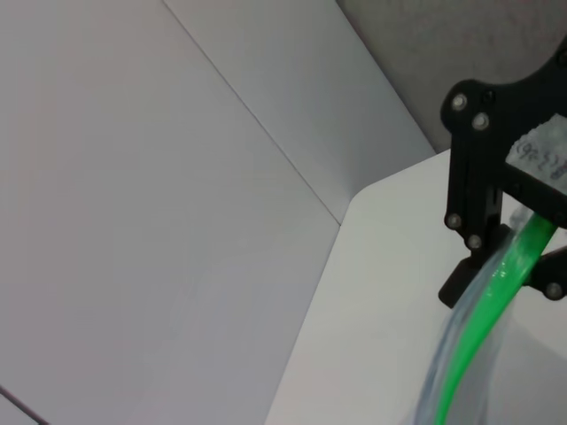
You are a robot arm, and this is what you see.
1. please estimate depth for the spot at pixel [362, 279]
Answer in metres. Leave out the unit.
0.556
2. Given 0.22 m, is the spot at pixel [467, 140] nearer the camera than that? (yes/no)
yes
